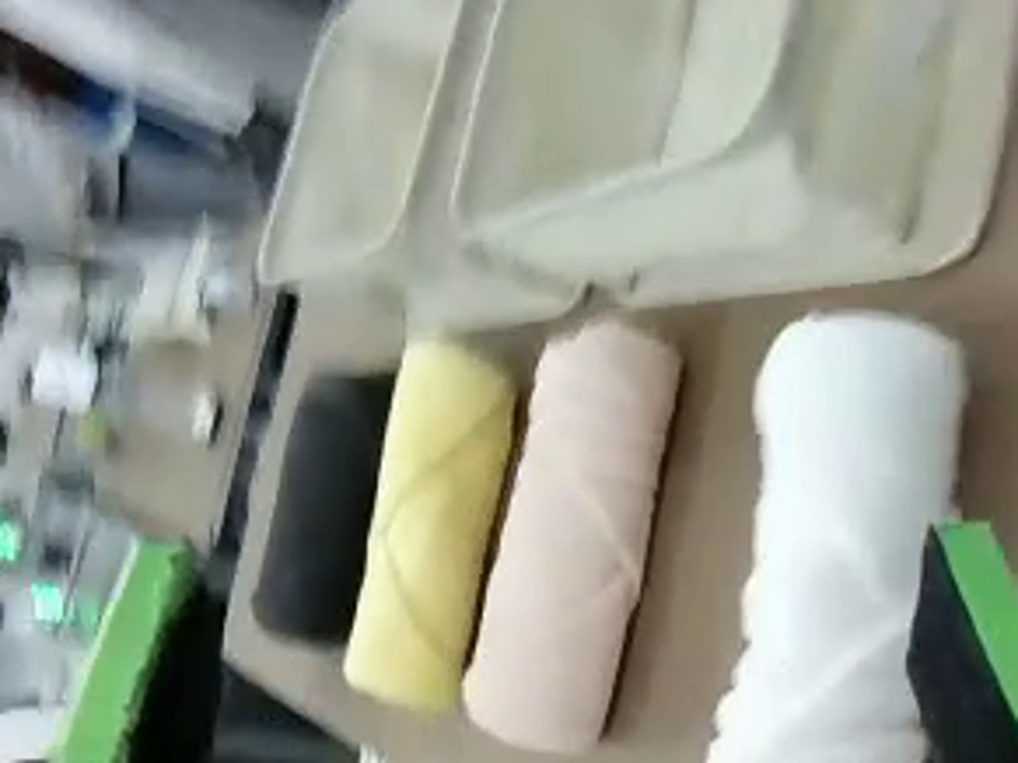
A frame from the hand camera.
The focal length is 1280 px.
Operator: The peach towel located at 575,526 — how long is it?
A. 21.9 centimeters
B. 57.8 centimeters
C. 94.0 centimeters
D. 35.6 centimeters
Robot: A. 21.9 centimeters
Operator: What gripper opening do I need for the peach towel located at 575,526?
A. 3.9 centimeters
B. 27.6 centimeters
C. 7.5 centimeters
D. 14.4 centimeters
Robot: C. 7.5 centimeters
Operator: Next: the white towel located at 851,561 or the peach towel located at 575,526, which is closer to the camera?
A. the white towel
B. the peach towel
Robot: A. the white towel
